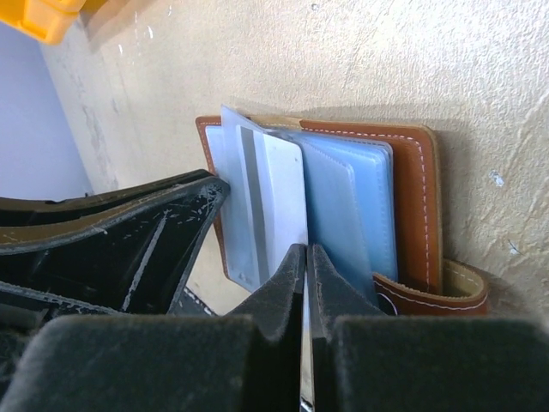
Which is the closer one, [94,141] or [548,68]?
[548,68]

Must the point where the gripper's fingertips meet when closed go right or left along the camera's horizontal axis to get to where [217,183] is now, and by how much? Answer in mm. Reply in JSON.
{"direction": "left", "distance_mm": 41}

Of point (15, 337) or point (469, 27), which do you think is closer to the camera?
point (469, 27)

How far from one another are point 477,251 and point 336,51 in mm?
76

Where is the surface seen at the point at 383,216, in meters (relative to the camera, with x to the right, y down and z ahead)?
(0.032, 0.003, 0.108)

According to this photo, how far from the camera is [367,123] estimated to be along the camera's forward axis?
4.40 inches

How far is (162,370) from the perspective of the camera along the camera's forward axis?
3.2 cm

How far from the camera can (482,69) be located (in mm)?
85

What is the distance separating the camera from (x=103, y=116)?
0.42 meters

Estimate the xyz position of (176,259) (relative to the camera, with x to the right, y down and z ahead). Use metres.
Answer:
(-0.049, 0.027, 0.195)

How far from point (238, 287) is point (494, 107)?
0.22m

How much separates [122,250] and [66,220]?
1.24 inches

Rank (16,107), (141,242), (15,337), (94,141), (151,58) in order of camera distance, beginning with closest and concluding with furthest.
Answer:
(15,337)
(141,242)
(151,58)
(94,141)
(16,107)

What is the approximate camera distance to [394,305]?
4.35 inches

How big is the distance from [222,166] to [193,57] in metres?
0.06

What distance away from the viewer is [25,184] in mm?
679

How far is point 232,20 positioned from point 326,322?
0.462 feet

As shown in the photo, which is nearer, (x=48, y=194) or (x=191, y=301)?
(x=191, y=301)

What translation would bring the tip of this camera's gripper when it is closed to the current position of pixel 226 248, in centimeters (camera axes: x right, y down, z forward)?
(-4.1, 0.7, 7.5)

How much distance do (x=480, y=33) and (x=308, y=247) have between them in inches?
3.45

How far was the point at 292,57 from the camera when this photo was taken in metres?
0.14

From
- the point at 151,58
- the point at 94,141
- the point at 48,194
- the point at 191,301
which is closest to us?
the point at 151,58

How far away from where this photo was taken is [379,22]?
4.09 inches

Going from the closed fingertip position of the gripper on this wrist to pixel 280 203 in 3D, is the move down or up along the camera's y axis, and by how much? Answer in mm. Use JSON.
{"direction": "up", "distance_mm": 19}

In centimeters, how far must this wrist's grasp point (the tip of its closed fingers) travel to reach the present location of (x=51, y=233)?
10.7

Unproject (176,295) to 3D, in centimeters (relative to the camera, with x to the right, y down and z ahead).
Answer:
(-5.0, 4.7, 19.8)

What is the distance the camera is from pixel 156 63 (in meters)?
0.25
